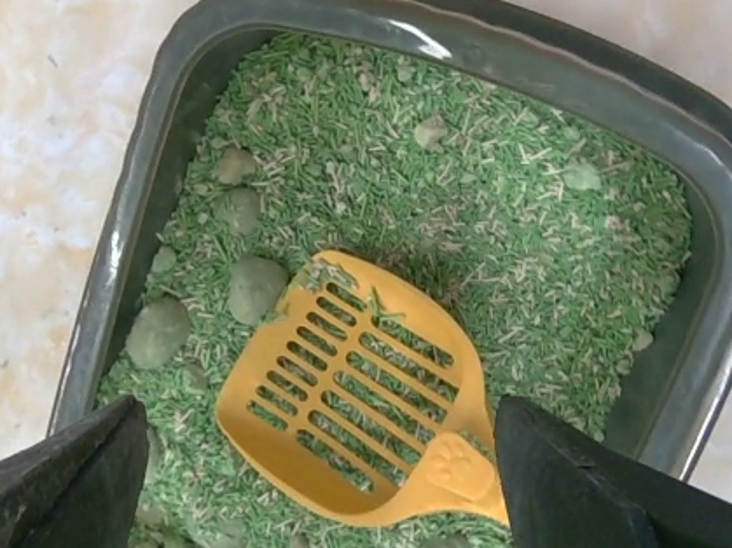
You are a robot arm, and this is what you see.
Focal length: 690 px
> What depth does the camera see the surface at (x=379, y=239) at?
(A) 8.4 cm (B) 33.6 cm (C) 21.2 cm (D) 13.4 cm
B
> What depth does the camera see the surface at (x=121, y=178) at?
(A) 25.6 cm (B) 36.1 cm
A
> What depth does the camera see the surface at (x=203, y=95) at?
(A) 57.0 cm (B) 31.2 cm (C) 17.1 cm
B
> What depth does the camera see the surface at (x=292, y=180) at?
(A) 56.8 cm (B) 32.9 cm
B
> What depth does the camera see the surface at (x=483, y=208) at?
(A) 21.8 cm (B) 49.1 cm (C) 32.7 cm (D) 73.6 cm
C
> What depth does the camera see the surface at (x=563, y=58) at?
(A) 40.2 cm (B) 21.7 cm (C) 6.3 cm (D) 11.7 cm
B
